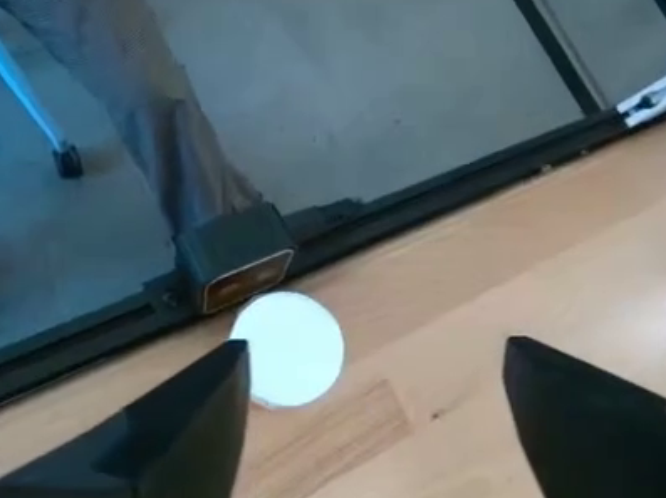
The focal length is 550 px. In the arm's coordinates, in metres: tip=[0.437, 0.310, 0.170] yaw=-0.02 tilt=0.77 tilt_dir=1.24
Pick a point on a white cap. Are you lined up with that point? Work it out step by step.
White cap: at (289, 329)
Where the gripper would land if it went straight down: (250, 437)
Offset right in the image ≈ 0.003 m
Offset up in the image ≈ 0.036 m
Image right, in the arm's axes = (cos(yaw), sin(yaw)) = (cos(-0.02), sin(-0.02)) = (1.000, -0.020)
Image up, in the arm's axes = (-sin(yaw), cos(yaw)) = (0.020, 1.000)
Move = offset right × image right + offset up × image up = 0.003 × (1.000, -0.020) + 0.036 × (0.020, 1.000) = (0.004, 0.036) m
Goal = tip + move = (0.437, 0.310) + (0.004, 0.036) = (0.441, 0.346) m
Length of the move = √(0.004² + 0.036²) = 0.036 m
Lined up (within 0.02 m)? 0.036 ≥ 0.02, so no
